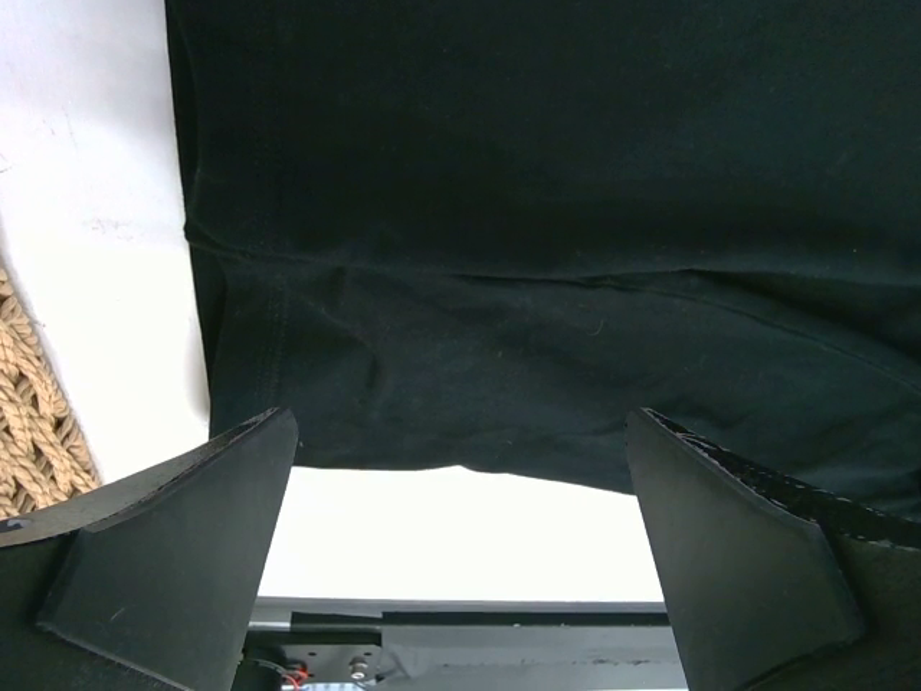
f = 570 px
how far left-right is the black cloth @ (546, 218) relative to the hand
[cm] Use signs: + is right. +2.9
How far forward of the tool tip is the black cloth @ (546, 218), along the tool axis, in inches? 2.9
